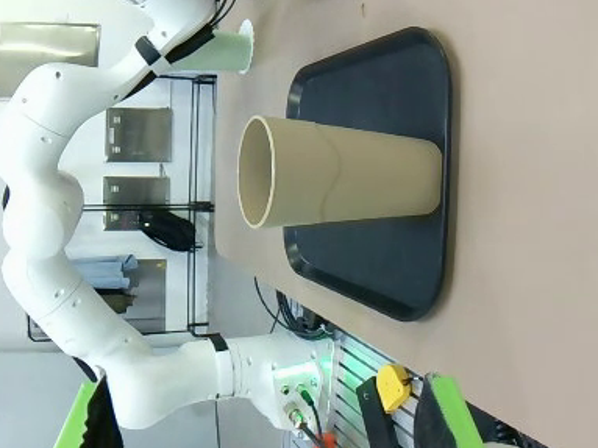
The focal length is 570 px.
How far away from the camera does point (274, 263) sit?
2.725ft

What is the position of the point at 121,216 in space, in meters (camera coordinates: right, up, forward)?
(-1.272, 0.058, 3.941)

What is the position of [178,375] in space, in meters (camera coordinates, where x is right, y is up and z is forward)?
(-0.197, -0.250, 0.902)

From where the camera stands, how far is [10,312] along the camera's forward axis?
3760 millimetres

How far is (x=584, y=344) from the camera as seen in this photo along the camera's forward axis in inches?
12.95

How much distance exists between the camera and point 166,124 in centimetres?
407.4

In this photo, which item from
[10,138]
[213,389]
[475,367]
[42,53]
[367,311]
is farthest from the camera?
[42,53]

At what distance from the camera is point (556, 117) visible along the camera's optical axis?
13.81 inches

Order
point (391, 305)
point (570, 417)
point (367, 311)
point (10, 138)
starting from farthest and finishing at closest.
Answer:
point (10, 138) > point (367, 311) > point (391, 305) > point (570, 417)

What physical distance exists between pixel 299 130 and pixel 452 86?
14.1cm

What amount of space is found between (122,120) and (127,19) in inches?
30.82

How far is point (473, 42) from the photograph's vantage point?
0.424 meters

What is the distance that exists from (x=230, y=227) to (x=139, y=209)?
3.066 m

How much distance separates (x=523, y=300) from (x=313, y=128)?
19.9 centimetres

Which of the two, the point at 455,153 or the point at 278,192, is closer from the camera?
the point at 278,192

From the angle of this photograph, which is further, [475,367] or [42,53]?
[42,53]

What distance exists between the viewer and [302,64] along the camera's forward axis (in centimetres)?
73.1

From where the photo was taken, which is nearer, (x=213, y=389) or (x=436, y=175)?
(x=436, y=175)

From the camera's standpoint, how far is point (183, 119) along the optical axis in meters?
4.113

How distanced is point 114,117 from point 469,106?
12.645ft

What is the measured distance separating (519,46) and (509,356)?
22.6 centimetres

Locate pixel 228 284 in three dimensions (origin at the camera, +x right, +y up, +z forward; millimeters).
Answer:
(-483, -421, 3895)

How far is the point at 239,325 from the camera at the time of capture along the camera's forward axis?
3.714m
